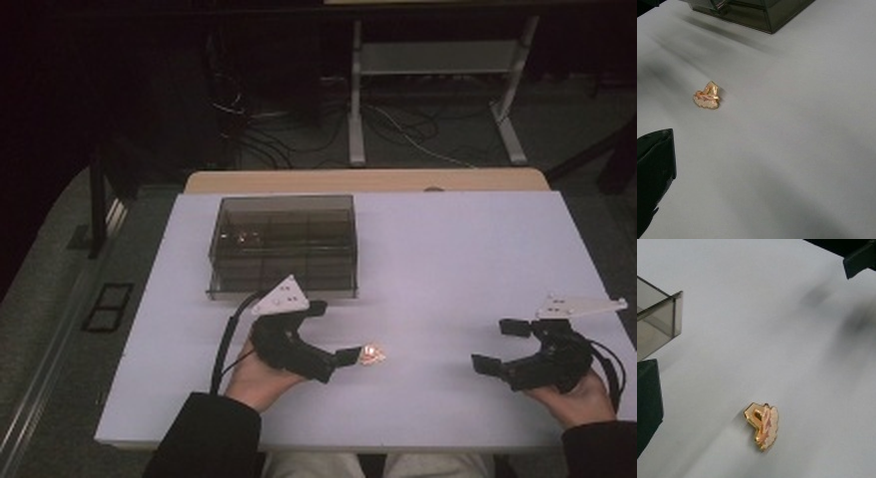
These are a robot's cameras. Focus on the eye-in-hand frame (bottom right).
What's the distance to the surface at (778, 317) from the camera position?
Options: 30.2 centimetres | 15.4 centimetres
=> 30.2 centimetres
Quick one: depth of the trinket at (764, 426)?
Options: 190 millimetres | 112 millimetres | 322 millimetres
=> 190 millimetres
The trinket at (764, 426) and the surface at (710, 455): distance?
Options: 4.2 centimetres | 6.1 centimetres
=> 4.2 centimetres
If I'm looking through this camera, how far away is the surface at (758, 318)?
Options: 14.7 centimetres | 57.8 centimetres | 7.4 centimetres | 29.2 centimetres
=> 29.2 centimetres
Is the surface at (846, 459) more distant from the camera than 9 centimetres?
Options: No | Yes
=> Yes
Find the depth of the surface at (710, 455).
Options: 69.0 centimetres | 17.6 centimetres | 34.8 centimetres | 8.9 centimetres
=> 17.6 centimetres
